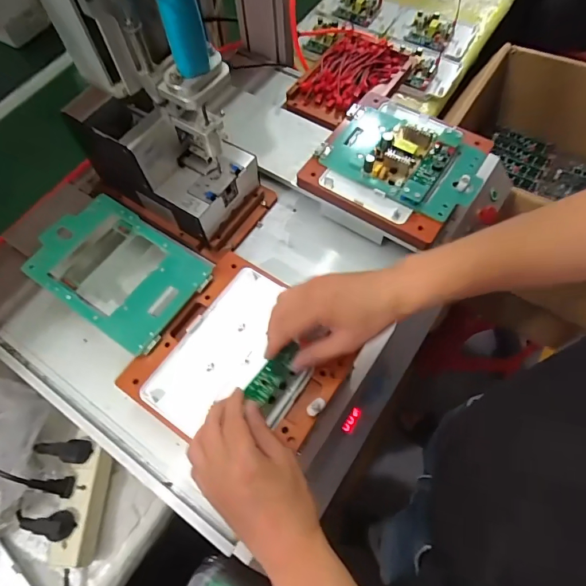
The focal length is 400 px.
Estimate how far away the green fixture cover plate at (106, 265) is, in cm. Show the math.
Edges: (49, 226), (174, 317)
Physical size ~ 18.3 cm
Size in pixels = sqrt((174 - 49)**2 + (317 - 226)**2) = 155 px
Distance = focal length * physical size / size in pixels = 400 * 18.3 / 155 = 47.2 cm
